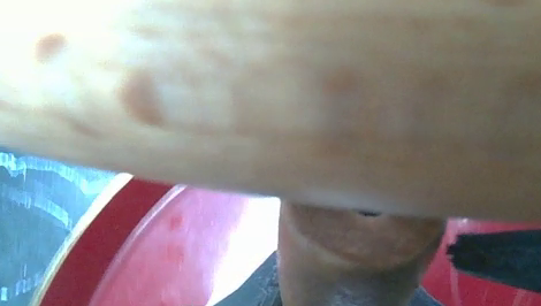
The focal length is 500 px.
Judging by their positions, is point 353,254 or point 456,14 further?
point 353,254

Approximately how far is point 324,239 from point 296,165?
2.3 cm

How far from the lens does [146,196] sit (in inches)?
8.43

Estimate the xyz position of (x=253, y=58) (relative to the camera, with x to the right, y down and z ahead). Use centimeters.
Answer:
(-0.1, -0.8, 4.3)

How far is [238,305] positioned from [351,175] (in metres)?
0.059

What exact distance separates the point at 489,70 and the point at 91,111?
0.035 m

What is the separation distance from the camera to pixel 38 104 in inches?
1.92

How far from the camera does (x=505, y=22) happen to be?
0.123ft

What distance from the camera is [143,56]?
44 millimetres

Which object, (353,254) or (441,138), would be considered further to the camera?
(353,254)

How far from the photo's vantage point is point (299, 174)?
1.85 inches

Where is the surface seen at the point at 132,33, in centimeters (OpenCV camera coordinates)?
(-1.1, -1.0, 4.4)

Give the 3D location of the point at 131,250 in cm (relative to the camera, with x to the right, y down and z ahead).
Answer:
(-5.7, 4.1, 21.6)

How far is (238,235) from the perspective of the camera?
213 millimetres

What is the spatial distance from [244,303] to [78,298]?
0.134 meters

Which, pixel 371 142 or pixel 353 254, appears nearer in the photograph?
pixel 371 142

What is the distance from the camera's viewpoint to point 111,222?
0.681ft

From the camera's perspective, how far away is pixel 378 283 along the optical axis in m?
0.068

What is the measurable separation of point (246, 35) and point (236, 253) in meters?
0.177

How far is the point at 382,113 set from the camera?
41mm

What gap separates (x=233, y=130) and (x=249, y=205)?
0.568ft
